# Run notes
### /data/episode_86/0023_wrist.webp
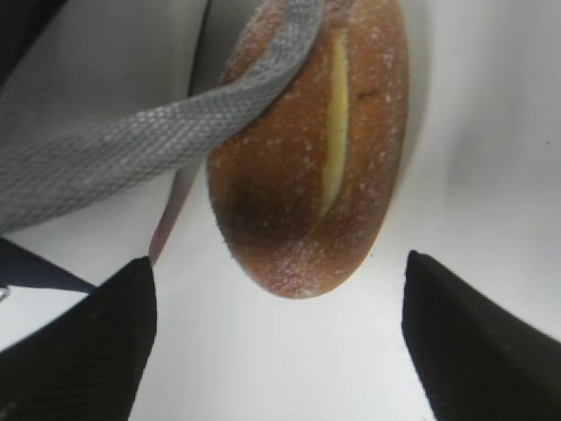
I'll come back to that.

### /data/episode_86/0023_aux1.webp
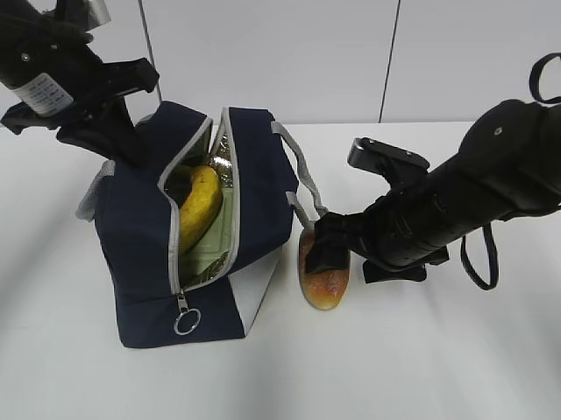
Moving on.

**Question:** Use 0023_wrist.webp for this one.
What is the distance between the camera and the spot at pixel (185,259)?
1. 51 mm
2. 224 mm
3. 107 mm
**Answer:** 2

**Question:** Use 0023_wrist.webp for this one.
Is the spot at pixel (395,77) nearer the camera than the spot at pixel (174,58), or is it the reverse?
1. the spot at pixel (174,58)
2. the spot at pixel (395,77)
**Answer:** 2

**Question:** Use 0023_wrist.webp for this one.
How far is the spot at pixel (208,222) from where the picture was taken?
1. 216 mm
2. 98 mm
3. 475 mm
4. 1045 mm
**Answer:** 1

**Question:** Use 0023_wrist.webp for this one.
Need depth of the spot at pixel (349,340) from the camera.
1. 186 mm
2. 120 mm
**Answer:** 1

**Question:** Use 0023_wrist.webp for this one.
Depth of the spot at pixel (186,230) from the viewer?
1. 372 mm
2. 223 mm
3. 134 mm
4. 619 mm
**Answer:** 2

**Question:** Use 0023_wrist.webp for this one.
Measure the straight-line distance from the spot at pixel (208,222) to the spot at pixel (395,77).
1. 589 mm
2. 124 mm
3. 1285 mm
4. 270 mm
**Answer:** 2

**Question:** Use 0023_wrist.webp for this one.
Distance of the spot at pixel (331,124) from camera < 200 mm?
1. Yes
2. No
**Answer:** 1

